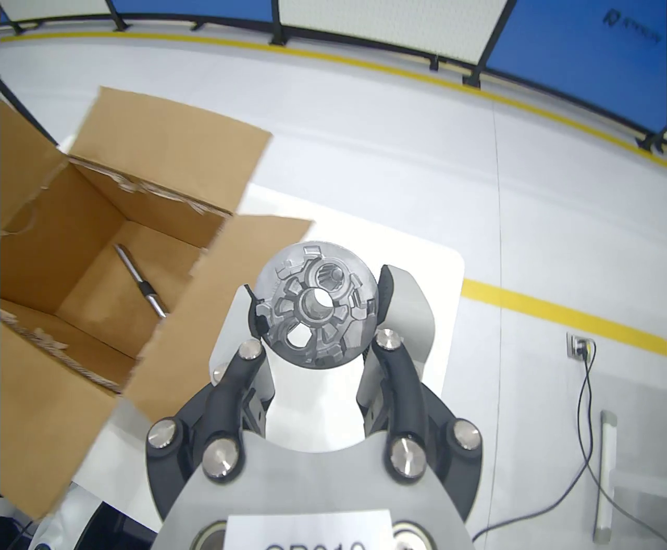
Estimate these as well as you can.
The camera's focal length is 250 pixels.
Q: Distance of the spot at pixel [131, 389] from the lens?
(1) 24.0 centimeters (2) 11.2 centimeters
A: 1
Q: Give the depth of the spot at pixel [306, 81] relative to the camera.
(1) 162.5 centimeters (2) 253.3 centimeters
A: 1
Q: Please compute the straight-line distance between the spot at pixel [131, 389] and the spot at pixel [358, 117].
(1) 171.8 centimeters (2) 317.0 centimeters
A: 1
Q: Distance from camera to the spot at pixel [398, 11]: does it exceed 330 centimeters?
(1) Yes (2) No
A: 2
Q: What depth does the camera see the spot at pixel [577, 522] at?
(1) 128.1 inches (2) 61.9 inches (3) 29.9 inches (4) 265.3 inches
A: 3
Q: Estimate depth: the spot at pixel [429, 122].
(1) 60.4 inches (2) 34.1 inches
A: 1
